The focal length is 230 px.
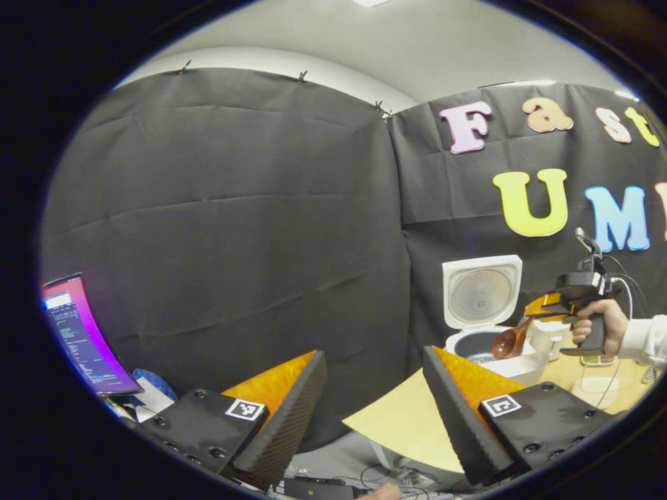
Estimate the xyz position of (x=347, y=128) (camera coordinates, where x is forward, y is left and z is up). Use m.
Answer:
(1.012, -0.043, 0.731)

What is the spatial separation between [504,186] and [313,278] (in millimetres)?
966

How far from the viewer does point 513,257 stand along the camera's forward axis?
49.0cm

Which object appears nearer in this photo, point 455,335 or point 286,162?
point 455,335

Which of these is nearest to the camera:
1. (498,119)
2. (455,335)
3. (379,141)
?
(455,335)

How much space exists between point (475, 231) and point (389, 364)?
0.93 meters

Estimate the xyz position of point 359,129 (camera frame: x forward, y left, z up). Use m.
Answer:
(1.068, -0.115, 0.765)

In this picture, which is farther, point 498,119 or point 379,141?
point 379,141

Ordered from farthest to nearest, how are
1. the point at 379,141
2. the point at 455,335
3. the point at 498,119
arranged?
the point at 379,141, the point at 498,119, the point at 455,335

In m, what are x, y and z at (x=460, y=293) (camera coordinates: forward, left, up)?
(0.573, -0.377, -0.150)

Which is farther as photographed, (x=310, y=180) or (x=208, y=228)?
(x=310, y=180)

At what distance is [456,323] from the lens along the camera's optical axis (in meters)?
0.60

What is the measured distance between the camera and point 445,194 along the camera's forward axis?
1.00m

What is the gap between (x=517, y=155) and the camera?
669mm

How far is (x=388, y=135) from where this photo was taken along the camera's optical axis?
4.011 ft

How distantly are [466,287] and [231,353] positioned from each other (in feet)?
2.67

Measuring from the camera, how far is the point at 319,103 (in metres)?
0.91

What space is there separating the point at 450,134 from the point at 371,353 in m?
1.39

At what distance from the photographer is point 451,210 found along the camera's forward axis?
0.98m

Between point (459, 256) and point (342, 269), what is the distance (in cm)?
58.4

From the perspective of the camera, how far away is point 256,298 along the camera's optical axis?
72.2cm

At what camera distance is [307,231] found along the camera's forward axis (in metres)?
0.86

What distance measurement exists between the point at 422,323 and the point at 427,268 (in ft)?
1.26
